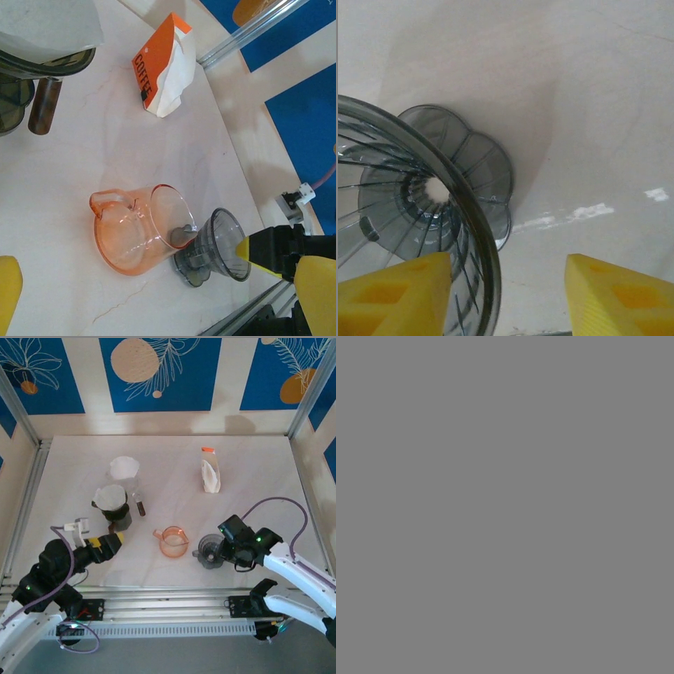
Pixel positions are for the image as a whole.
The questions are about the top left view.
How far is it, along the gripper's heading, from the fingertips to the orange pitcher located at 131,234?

16.3 cm

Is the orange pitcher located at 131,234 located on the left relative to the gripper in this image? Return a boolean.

True

